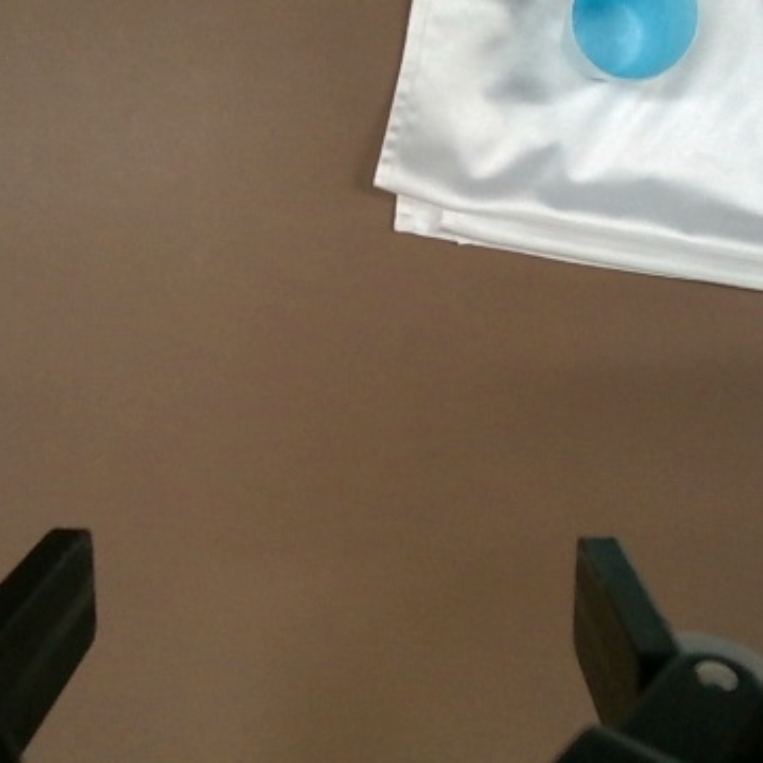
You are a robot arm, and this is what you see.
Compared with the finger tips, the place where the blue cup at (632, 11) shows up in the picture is higher.
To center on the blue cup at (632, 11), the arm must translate right.
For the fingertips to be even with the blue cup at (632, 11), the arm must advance 37.2 centimeters.
